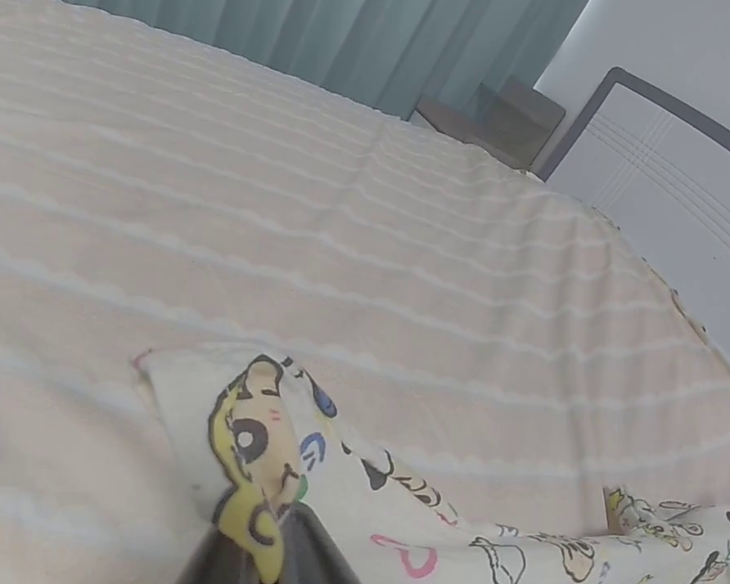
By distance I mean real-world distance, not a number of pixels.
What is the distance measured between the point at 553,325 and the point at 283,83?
0.716 metres

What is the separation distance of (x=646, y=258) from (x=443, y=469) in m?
0.965

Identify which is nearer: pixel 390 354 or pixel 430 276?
pixel 390 354

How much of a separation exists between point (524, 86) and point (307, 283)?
4.641 ft

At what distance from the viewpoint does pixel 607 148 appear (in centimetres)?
114.7

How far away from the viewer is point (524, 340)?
19.76 inches

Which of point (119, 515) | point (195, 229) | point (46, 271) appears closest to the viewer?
point (119, 515)

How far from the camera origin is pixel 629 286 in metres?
0.655

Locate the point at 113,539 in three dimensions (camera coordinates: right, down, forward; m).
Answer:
(-0.109, 0.116, 0.154)

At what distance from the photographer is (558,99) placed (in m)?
1.347

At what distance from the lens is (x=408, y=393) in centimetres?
33.7

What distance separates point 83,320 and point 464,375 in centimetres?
32.1

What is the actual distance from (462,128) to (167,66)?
103.9cm

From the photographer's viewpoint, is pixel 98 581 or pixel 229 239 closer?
pixel 98 581

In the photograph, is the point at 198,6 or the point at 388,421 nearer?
the point at 388,421

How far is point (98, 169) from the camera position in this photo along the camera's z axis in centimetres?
33.8

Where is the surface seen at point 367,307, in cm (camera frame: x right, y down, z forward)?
(0.3, 1.4, 39.3)

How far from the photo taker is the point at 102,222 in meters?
0.293

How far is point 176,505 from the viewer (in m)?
0.183

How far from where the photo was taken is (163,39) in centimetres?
73.7

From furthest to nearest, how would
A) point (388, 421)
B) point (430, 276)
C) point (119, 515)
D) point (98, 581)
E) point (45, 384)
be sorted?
point (430, 276), point (388, 421), point (45, 384), point (119, 515), point (98, 581)

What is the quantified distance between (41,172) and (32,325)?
17.8 centimetres

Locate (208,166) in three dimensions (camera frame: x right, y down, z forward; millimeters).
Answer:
(-171, -142, 440)
